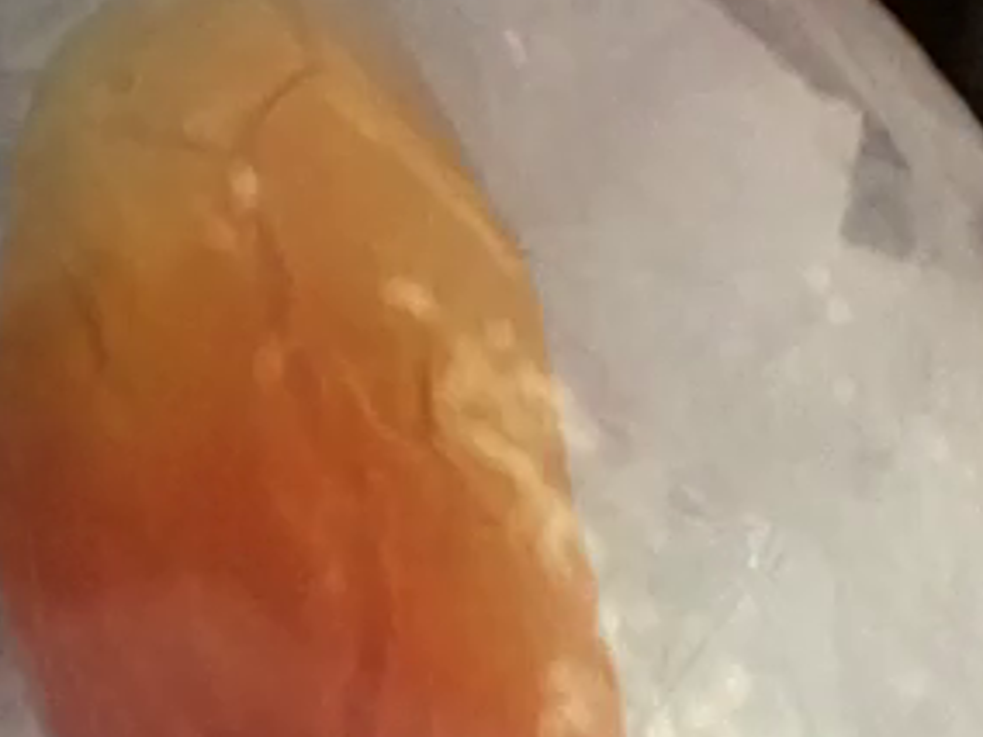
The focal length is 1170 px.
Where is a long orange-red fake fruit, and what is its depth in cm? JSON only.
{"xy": [289, 548], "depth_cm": 7.7}
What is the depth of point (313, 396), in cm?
7.9
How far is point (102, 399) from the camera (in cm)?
8.1
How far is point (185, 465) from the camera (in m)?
0.079
